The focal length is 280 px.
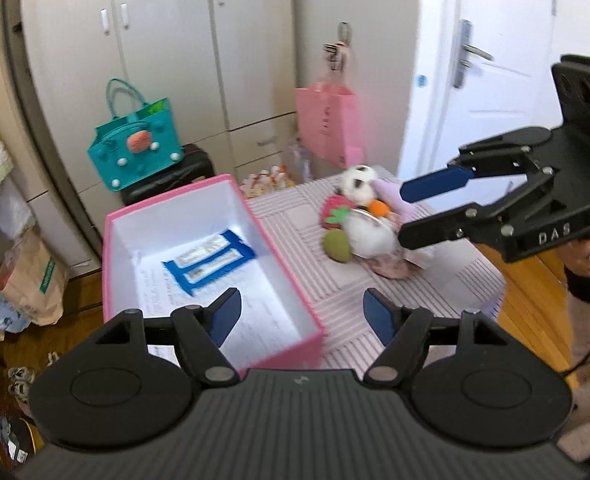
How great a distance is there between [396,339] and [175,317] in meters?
0.08

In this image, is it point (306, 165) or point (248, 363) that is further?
point (306, 165)

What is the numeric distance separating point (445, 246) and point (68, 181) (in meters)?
1.26

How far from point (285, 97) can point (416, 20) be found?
29.81 inches

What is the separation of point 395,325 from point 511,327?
1283mm

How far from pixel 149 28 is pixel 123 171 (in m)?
0.51

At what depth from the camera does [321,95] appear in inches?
34.61

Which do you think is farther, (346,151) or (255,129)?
(255,129)

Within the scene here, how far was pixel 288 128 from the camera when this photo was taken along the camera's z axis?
4.124ft

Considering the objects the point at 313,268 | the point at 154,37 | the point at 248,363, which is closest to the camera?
the point at 248,363

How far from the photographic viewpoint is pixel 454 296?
36.8cm

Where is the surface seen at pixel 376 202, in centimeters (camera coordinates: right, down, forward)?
(14.2, -6.4, 47.0)

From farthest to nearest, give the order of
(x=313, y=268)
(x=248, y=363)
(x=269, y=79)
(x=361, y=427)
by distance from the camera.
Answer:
1. (x=269, y=79)
2. (x=313, y=268)
3. (x=248, y=363)
4. (x=361, y=427)

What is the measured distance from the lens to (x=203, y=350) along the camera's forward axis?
0.245 ft

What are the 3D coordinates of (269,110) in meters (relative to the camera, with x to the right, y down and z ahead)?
(-0.115, -0.574, 1.138)

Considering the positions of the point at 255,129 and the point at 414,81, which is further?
the point at 255,129

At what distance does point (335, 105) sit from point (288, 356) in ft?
2.67

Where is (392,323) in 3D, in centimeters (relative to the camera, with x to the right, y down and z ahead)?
(4.0, 3.5, 10.6)

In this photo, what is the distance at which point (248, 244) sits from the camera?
437mm

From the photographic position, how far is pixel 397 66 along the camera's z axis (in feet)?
2.01

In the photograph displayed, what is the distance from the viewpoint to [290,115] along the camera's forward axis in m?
1.21

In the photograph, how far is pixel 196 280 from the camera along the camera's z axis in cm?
37.3

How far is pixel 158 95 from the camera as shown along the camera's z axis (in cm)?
83.5
